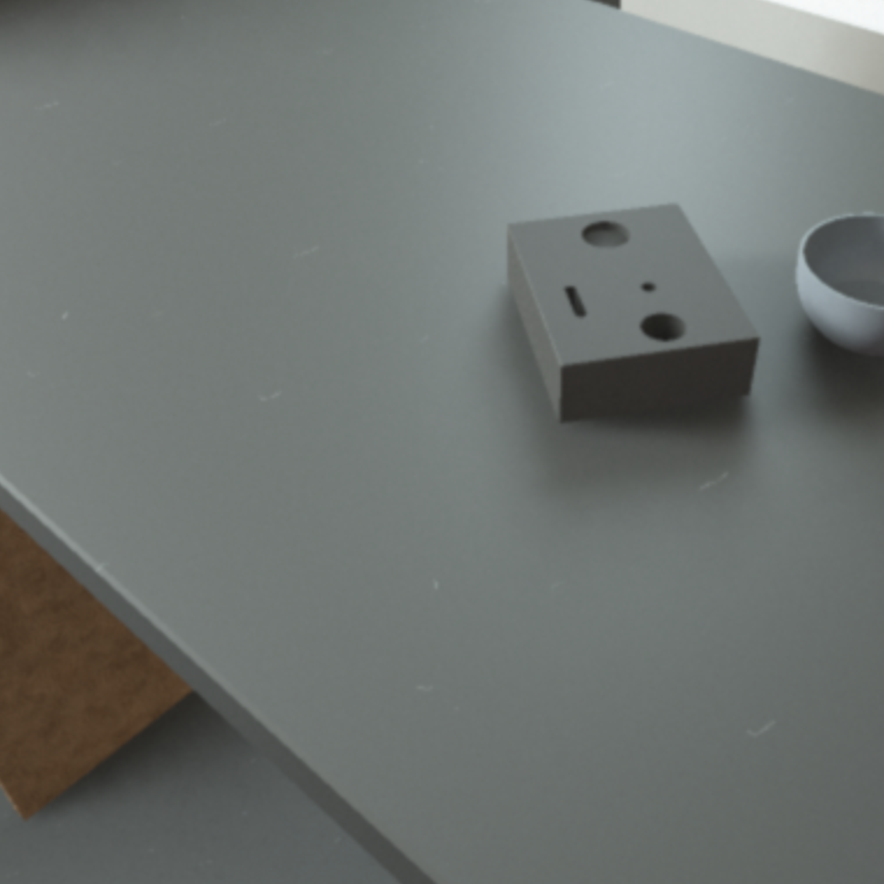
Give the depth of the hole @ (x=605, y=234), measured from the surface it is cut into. 0.5 cm
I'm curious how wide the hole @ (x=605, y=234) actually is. 2.3 cm
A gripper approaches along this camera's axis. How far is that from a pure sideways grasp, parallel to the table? 44°
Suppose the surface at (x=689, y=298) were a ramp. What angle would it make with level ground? 0°
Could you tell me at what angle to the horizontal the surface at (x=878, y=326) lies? 83°
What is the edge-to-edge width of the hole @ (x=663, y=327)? 1.9 cm
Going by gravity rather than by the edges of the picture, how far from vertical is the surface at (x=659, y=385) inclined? 0°
